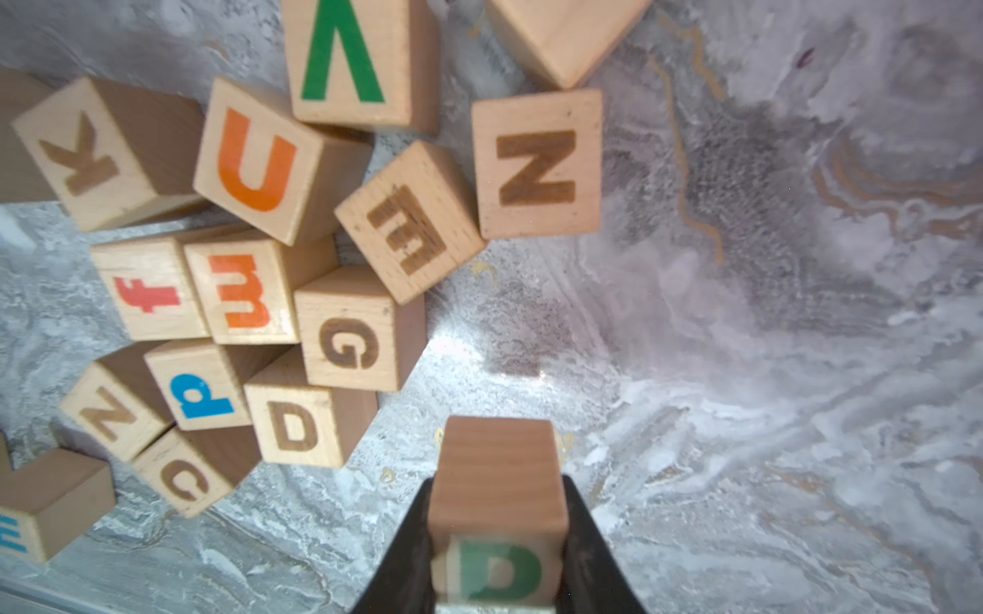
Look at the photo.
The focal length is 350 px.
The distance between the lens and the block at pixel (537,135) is 8.1 centimeters.
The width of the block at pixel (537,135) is 3.0 centimeters.
